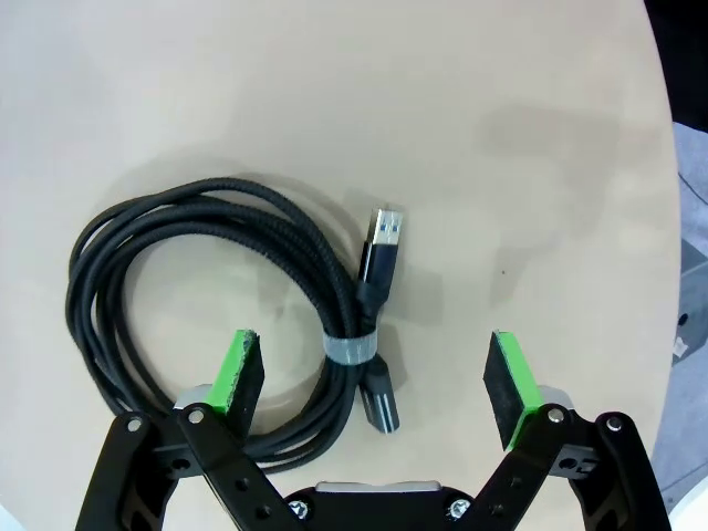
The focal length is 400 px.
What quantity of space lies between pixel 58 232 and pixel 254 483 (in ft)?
0.481

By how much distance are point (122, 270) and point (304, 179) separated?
84 millimetres

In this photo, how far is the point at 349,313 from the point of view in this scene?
0.142 metres

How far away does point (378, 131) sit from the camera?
13.4cm

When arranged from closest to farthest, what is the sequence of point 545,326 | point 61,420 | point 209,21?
point 209,21 < point 545,326 < point 61,420

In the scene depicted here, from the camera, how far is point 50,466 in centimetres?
20.4

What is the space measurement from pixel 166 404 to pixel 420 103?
0.172 metres

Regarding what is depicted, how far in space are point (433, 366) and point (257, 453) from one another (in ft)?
0.296

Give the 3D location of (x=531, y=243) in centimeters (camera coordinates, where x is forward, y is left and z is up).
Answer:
(15.0, -7.1, 1.3)

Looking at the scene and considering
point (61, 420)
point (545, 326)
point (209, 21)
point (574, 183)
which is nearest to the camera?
point (209, 21)

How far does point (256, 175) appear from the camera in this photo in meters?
0.139

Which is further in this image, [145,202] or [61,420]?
[61,420]

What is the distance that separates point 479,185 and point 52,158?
0.584 feet

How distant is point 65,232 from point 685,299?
102.9 cm

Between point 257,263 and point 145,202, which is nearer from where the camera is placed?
point 145,202

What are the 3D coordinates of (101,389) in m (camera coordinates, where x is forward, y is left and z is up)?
(0.158, 0.121, -0.054)

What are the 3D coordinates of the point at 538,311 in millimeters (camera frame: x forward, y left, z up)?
(161, -79, -15)

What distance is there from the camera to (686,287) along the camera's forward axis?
67.5 centimetres

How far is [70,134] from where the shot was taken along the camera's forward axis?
0.130m

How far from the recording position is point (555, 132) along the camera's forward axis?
134mm

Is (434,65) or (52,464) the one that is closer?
(434,65)

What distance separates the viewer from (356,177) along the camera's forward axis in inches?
5.52

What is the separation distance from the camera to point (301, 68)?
0.126 metres
